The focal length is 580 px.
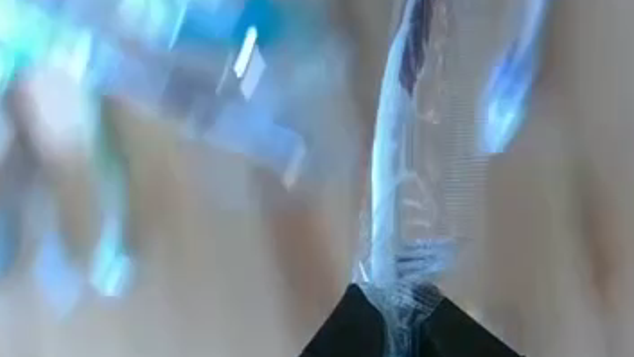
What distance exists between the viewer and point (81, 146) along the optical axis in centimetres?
42.5

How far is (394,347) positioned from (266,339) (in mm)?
290

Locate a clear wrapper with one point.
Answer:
(410, 110)

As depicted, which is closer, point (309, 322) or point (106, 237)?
point (309, 322)

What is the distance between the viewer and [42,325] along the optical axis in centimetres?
45.2

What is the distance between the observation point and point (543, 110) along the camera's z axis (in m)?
0.29

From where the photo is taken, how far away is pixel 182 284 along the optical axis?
0.39 metres

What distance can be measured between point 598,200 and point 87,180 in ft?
1.10

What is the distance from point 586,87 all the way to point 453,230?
0.320 ft

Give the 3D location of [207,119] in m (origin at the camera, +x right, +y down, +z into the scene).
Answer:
(-0.070, -0.037, 0.378)

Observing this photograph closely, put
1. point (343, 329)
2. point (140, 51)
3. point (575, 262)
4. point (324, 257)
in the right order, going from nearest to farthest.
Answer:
point (343, 329) < point (575, 262) < point (324, 257) < point (140, 51)

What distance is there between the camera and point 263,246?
0.36 meters

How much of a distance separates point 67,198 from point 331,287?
21.8 cm

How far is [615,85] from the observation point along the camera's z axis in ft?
0.91

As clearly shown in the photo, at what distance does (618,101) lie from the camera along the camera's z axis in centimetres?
27.6

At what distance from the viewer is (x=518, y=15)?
0.966ft

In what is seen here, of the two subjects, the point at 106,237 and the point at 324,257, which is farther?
the point at 106,237

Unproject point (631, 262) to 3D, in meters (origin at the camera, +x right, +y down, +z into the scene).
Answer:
(0.153, 0.041, 0.275)
